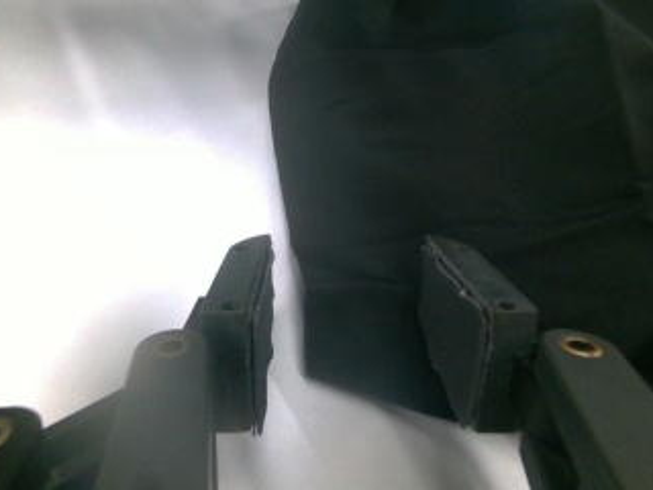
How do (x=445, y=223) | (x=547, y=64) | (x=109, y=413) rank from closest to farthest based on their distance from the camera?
(x=109, y=413), (x=445, y=223), (x=547, y=64)

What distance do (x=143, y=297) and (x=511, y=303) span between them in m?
0.09

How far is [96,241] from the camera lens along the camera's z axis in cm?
12.7

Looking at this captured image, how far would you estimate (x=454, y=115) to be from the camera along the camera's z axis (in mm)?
149

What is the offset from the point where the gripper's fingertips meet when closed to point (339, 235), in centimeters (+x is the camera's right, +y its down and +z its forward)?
(-0.1, -0.9, 0.5)

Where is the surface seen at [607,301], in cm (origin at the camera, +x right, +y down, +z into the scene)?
(7.1, 1.4, 11.5)

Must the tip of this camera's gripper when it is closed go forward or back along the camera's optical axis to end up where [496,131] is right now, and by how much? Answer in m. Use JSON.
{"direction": "forward", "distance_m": 0.034}

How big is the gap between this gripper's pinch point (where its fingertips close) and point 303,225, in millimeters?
16

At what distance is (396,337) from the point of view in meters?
0.10

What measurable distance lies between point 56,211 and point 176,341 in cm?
9.2

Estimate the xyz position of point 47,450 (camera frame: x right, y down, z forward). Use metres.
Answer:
(-0.036, 0.026, 0.055)

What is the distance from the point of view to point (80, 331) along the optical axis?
0.11 meters

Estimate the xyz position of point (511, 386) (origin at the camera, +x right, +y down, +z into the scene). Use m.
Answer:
(0.029, 0.023, 0.072)

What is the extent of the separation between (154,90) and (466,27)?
0.383 ft

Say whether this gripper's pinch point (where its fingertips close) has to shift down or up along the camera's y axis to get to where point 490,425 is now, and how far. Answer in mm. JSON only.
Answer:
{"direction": "down", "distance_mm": 23}

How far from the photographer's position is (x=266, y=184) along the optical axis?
124mm

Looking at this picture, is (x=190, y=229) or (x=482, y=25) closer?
(x=190, y=229)

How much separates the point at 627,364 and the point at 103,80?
0.17 metres

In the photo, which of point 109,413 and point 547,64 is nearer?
point 109,413

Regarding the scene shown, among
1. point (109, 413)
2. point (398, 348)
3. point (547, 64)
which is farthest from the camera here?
point (547, 64)

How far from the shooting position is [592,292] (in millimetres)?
117

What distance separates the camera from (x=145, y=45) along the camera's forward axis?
16.7 cm

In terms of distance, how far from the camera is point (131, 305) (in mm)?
117

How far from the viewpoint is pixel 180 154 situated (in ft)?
0.47

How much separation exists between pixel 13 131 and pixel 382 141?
0.408ft

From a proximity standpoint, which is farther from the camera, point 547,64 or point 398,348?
point 547,64
